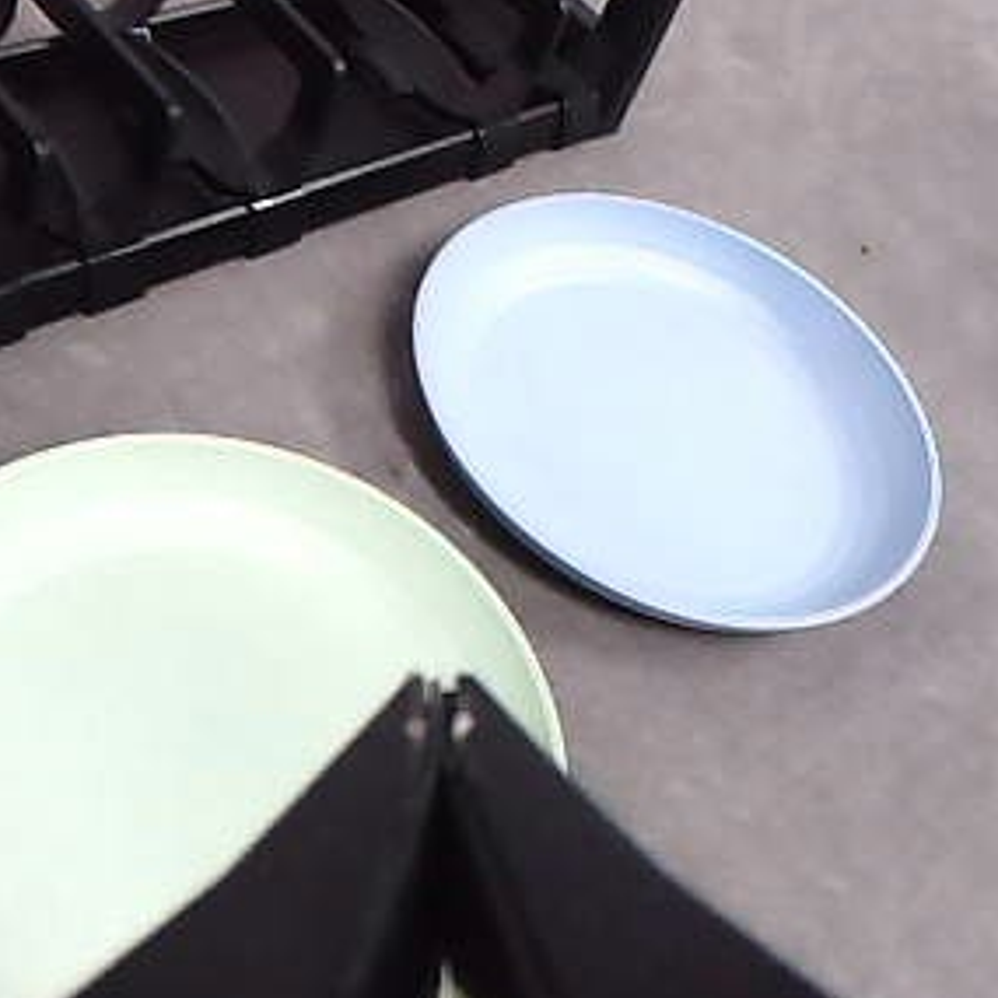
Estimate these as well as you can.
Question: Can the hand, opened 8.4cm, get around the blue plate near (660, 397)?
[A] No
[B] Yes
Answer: [A]

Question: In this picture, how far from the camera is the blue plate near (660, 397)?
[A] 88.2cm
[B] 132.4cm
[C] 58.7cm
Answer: [C]

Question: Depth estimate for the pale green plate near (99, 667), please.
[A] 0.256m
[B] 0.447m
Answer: [B]

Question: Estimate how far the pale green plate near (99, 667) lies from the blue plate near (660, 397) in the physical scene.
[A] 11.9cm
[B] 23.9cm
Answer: [B]

